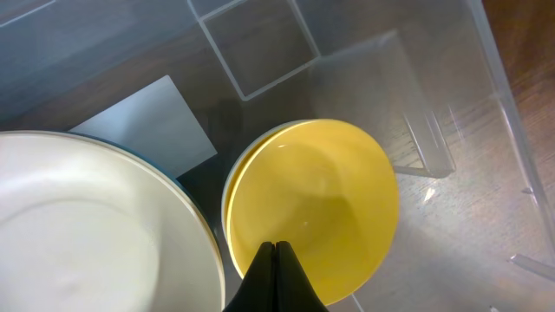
> Depth to point (124, 125), please. Round it. Don't use digits.
twenty-two centimetres
> What distance separates the yellow bowl at (316, 204) from the camera? Round it. Don't use digits.
twenty-one centimetres
> Guess how far point (426, 139) is from the lens. Round it. Don't use digits.
twenty-seven centimetres
> Depth reading at the plate at (87, 234)? Round it. Don't use digits.
twenty centimetres
> From where the camera sits, does point (456, 148) lie nearer than point (186, 232)?
nope
> What depth would a depth sensor at the camera report for point (94, 87)? Round it. Don't use digits.
twenty-one centimetres
> which is deeper point (537, 250) or point (29, 170)
point (537, 250)
